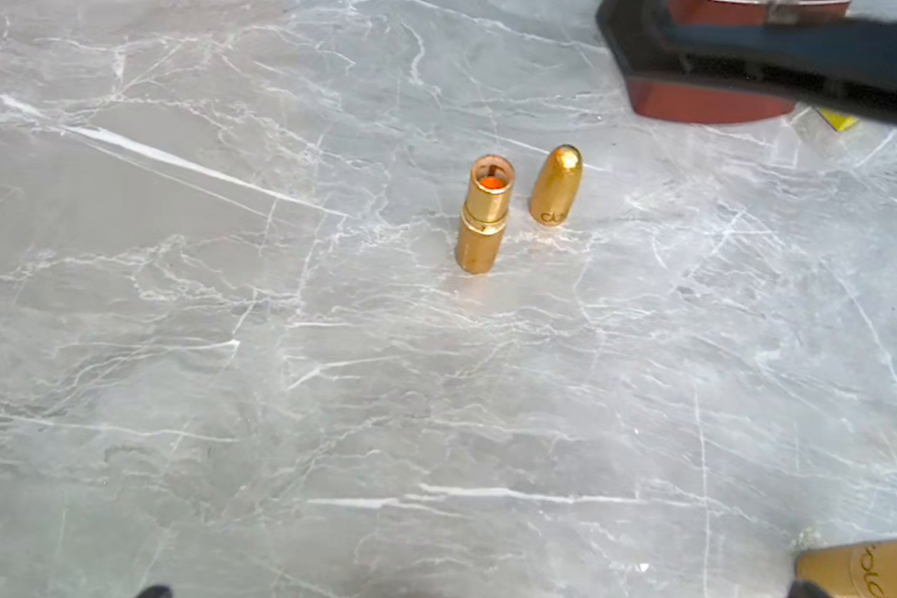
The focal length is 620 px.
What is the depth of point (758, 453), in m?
0.25
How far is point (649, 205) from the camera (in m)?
0.30
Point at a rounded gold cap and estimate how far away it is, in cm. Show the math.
Position in the image: (560, 174)
Opposite edges: (543, 223), (571, 146)
Span in the image = √((571 − 543)² + (223 − 146)²) = 82 px
Actual span ≈ 3.8 cm
Depth = focal length × actual span / span in the image = 620 × 3.8 / 82 = 28.7 cm
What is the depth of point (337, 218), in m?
0.28
